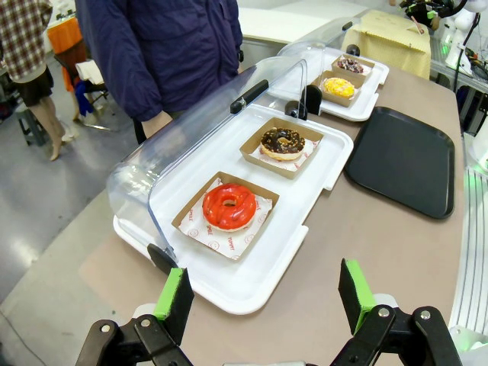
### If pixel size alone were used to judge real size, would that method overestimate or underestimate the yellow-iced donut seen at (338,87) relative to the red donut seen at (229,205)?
underestimate

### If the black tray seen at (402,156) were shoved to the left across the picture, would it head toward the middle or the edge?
the middle

